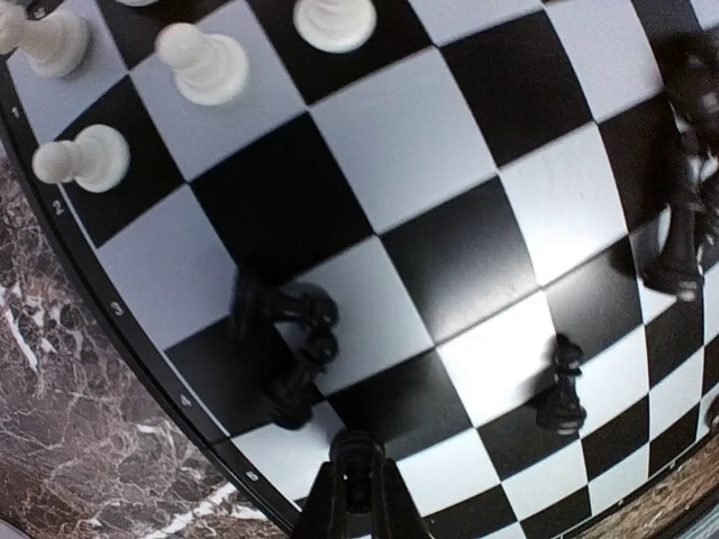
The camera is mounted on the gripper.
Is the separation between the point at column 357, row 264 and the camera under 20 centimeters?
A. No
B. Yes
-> B
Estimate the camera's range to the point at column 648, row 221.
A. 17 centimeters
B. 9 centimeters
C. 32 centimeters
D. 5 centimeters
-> B
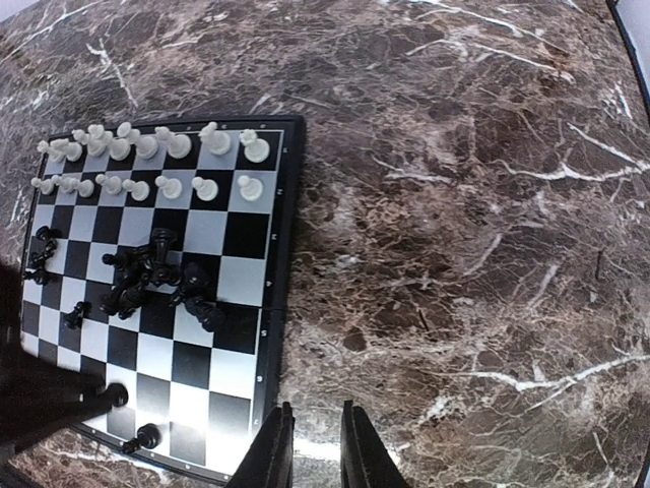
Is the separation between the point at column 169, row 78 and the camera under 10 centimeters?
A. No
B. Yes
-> A
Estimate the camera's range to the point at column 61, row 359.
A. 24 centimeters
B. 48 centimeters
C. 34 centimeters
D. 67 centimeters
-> A
